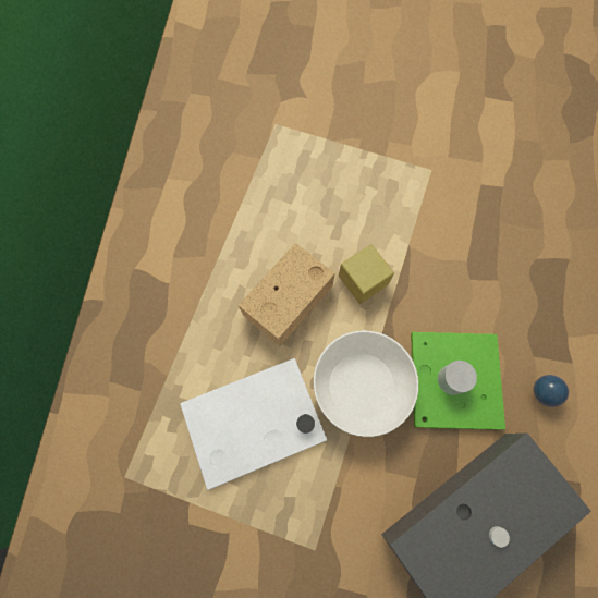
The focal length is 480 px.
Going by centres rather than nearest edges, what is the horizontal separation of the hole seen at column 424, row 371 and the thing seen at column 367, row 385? Approximately 8.9 cm
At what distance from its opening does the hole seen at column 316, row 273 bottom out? Approximately 0.7 cm
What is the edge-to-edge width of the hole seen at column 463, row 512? Approximately 1.7 cm
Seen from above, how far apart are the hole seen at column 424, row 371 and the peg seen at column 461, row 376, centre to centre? Approximately 3.8 cm
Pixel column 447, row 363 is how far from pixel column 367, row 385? Approximately 11.4 cm
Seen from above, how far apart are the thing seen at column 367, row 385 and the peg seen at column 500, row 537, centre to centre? Approximately 22.6 cm
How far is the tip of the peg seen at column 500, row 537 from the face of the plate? Approximately 0.8 cm
